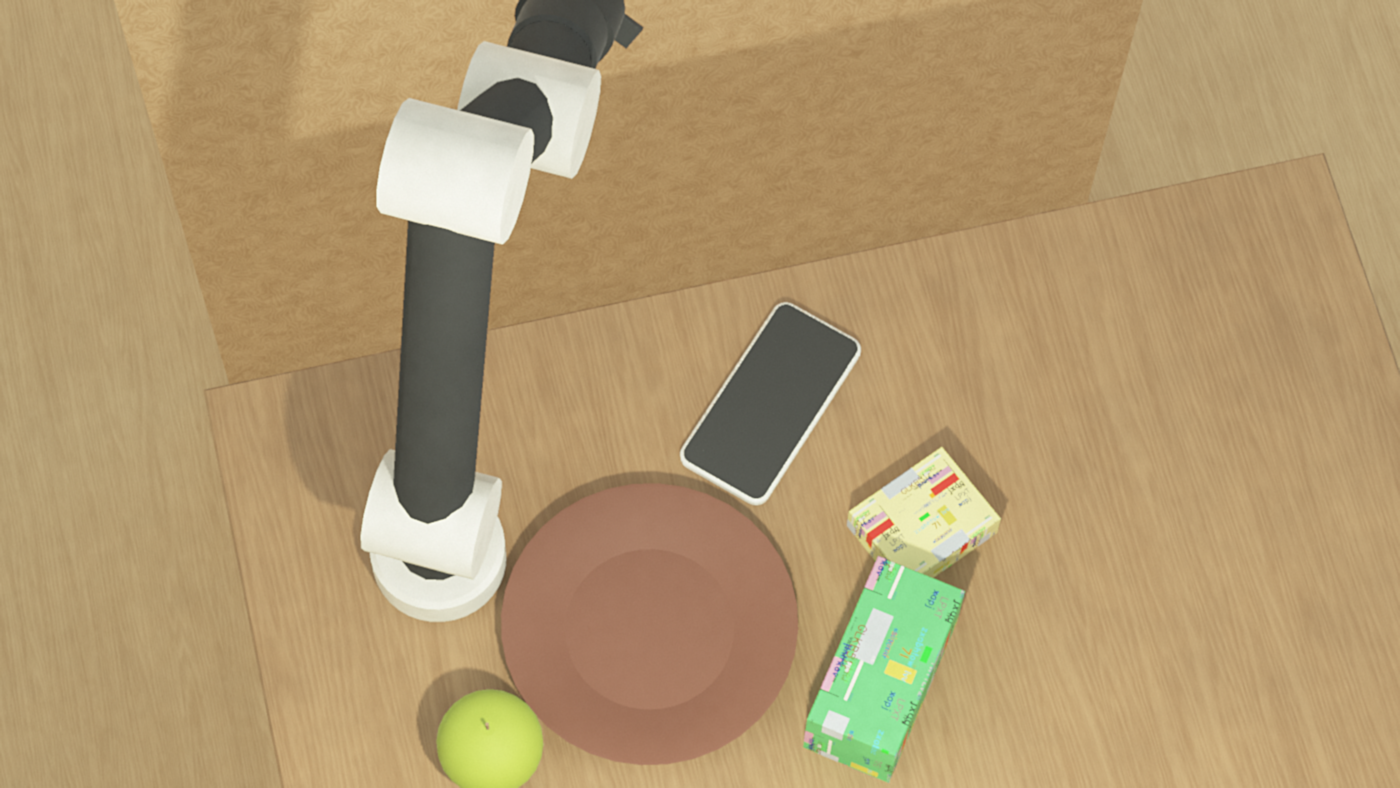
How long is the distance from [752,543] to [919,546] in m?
0.119

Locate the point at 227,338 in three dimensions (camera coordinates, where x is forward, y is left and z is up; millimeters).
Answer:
(3186, 452, 53)

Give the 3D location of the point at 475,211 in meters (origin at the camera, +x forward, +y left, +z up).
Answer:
(2.027, 0.137, 0.111)

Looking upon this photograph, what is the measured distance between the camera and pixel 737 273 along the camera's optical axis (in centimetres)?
332.9

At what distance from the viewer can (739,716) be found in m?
2.329

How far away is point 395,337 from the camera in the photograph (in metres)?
3.275

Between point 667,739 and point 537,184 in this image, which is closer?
point 667,739

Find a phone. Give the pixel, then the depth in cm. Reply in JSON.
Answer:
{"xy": [770, 403], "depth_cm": 242.9}

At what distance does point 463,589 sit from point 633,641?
0.127 metres

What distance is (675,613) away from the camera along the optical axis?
2.370 meters

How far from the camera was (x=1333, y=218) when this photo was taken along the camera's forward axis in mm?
2502

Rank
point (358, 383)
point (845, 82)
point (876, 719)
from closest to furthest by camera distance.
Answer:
point (876, 719), point (358, 383), point (845, 82)

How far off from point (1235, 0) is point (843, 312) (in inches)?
46.50

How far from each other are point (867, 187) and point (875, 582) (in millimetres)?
963

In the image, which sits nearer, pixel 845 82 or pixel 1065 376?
pixel 1065 376

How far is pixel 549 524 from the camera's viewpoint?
237.9cm

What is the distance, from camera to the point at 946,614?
2.304m

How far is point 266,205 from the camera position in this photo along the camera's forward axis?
116.28 inches
